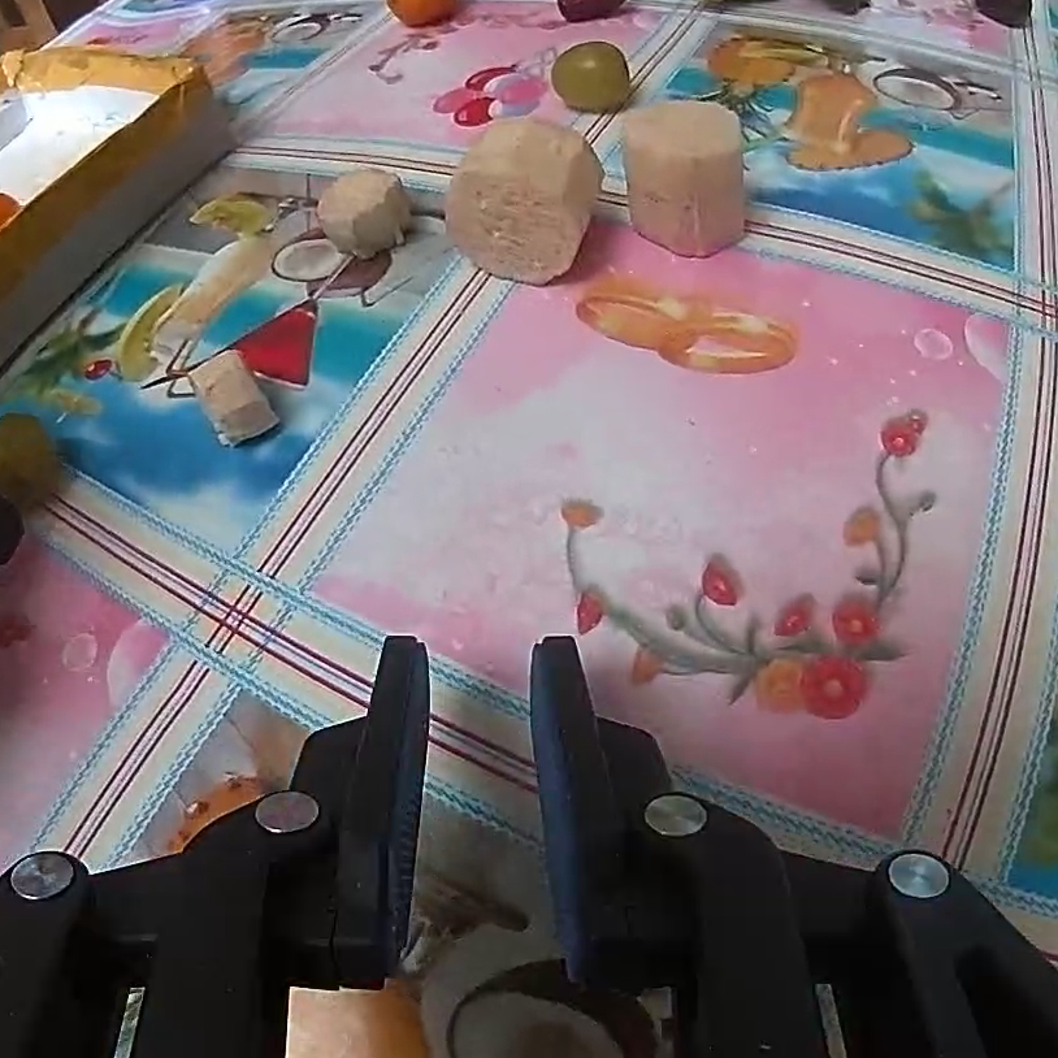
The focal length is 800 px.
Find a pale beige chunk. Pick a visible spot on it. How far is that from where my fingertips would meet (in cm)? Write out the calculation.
Where the fingertips would meet: at (474, 673), depth ≈ 12.9 cm
Pale beige chunk: at (225, 386), depth ≈ 17.9 cm
Ahead = object depth − fingertip depth = 17.9 − 12.9 = 5.0 cm
Right of the fingertips ≈ -5.7 cm
Down from the fingertips ≈ -5.2 cm
Total distance = √(ahead² + right² + down²) = √(5.0² + (-5.7)² + (-5.2)²) = 9.2 cm
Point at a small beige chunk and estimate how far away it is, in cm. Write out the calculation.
Location: (521, 198)
Edge pixels: (453, 176), (589, 221)
Span in pixels = √((589 − 453)² + (221 − 176)²) = 143 px
Physical span ≈ 3.4 cm
Distance = focal length × physical span / span in pixels = 800 × 3.4 / 143 = 19.0 cm
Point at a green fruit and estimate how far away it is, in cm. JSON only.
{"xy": [593, 81], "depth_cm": 23.4}
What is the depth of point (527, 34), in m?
0.30
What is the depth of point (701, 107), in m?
0.18
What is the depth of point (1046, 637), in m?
0.12
